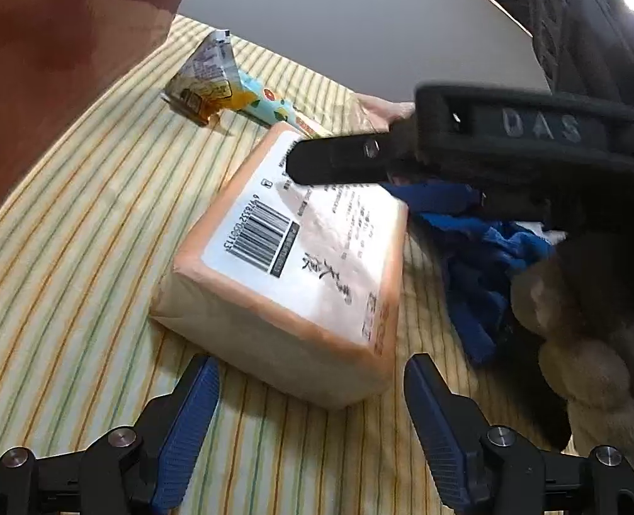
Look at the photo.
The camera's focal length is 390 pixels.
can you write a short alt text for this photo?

A gripper reaches toward a wrapped package with a barcode label on a striped cloth.

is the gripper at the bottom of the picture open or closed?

The gripper is open, with its two jaws spread apart.

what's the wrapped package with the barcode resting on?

a striped cloth

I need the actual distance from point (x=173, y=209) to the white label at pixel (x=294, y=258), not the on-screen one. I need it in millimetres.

roughly 74 mm

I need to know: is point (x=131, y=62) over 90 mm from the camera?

yep

